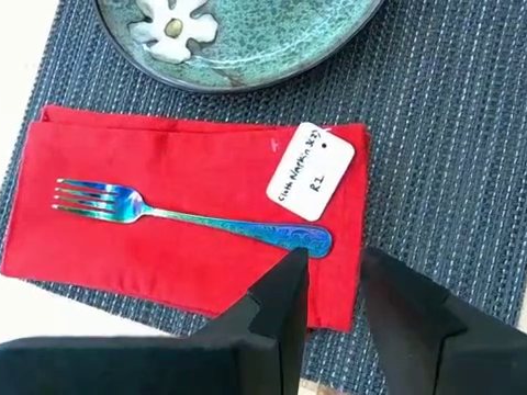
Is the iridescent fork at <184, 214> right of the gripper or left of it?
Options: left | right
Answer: left
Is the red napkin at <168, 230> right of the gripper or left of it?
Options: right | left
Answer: left
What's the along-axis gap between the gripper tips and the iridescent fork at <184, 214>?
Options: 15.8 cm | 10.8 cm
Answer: 10.8 cm
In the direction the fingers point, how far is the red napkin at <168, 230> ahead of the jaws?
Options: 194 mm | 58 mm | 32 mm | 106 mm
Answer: 106 mm
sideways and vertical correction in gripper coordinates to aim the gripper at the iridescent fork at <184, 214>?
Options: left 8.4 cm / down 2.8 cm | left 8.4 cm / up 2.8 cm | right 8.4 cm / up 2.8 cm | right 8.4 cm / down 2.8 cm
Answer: left 8.4 cm / down 2.8 cm
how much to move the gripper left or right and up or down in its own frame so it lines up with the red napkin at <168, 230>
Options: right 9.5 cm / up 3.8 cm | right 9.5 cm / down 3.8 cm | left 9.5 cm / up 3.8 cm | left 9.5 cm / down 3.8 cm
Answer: left 9.5 cm / down 3.8 cm
